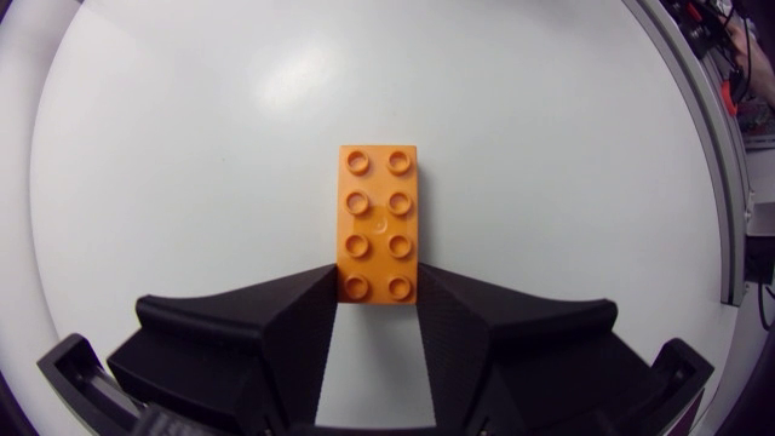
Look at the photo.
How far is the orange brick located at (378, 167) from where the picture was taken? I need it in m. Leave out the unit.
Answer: 0.117
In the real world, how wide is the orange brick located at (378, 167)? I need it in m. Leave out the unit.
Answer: 0.033
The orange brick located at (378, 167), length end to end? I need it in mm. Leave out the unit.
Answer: 66
